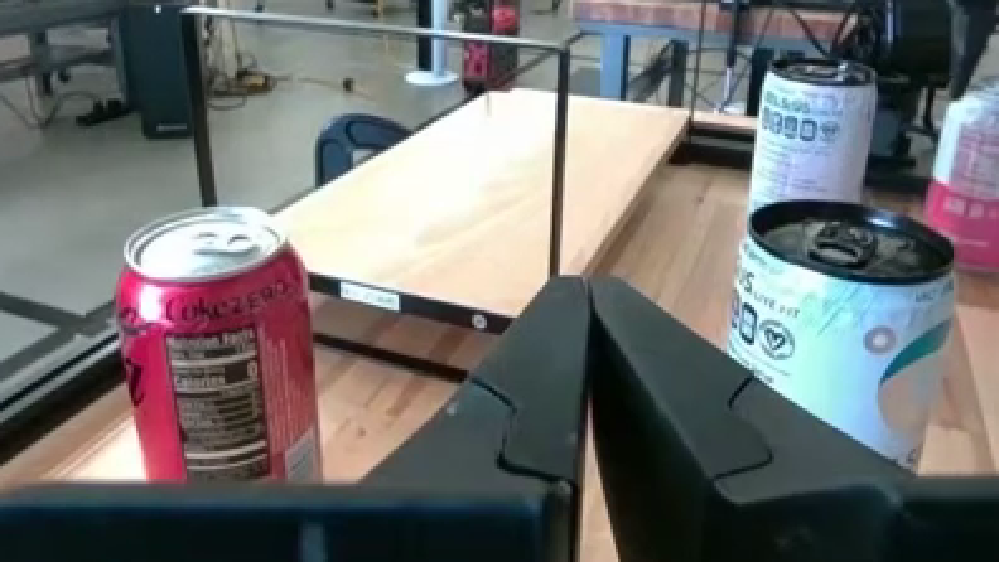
For pointing at the red can seen at (215, 331), the required shift in the wrist image is down.
The forward distance from the fingertips along the tool axis to the red can seen at (215, 331) is thirteen centimetres.
The remaining forward travel before the fingers are even with the pale can seen at (843, 281) is nine centimetres.
